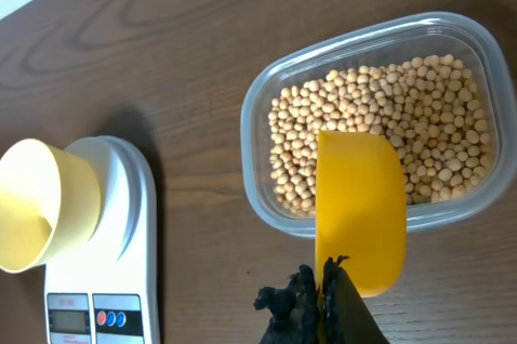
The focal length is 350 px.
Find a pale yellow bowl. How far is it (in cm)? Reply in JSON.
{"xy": [42, 208], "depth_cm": 36.0}
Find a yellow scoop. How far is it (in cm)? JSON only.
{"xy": [359, 198], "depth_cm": 11.6}
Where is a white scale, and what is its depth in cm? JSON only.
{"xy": [100, 292], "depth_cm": 34.3}
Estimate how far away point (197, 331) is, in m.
0.32
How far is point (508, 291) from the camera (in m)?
0.22
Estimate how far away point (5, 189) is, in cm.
34.1
